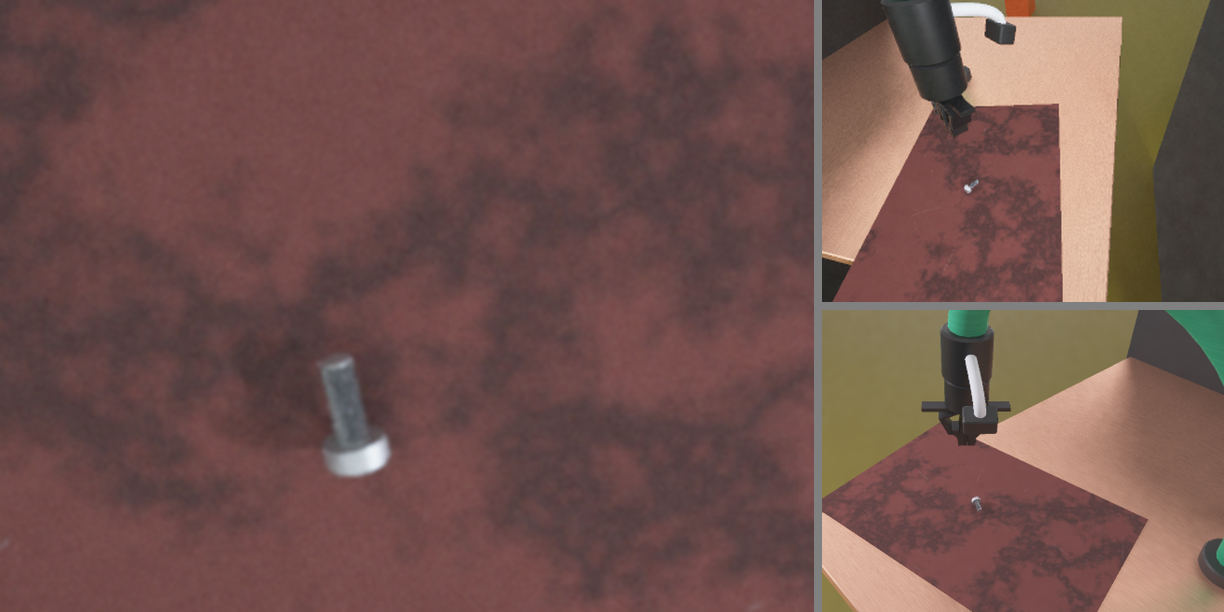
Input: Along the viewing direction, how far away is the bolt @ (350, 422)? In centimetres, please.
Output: 24.4 centimetres
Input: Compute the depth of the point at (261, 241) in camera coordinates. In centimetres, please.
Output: 24.1 centimetres
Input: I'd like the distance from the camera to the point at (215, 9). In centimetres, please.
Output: 22.6 centimetres
